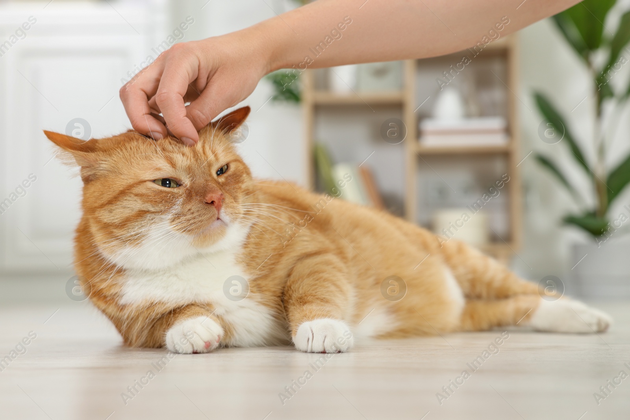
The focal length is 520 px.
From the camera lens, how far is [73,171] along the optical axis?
143 cm

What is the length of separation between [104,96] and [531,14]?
128 inches

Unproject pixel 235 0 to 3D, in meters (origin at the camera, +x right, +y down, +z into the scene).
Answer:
(-0.63, -1.64, 4.09)

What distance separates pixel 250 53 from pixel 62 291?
336cm

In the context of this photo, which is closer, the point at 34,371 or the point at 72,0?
the point at 34,371

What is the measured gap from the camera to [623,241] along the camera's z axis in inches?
134

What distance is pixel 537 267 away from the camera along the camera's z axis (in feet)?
12.6

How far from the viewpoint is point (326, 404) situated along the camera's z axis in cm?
83

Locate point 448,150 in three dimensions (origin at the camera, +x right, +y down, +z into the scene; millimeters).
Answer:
(880, -394, 3430)

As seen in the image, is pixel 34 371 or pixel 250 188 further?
pixel 250 188

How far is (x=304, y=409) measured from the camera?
80 centimetres

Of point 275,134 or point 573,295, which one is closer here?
point 573,295

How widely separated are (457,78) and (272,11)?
1487 mm

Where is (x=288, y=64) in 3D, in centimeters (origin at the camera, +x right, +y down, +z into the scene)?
(-8, -41, 147)

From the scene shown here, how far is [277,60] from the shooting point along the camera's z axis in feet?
4.68

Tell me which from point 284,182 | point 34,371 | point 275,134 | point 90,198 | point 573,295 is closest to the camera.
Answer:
point 34,371

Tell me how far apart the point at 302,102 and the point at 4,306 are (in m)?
2.49

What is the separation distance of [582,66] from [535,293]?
8.78ft

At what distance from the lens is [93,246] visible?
1.36 meters

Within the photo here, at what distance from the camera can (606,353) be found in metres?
1.22

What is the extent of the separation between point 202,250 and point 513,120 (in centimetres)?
275

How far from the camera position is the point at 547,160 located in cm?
340

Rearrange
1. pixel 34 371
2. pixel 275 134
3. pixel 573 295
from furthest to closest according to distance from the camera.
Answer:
pixel 275 134 > pixel 573 295 > pixel 34 371
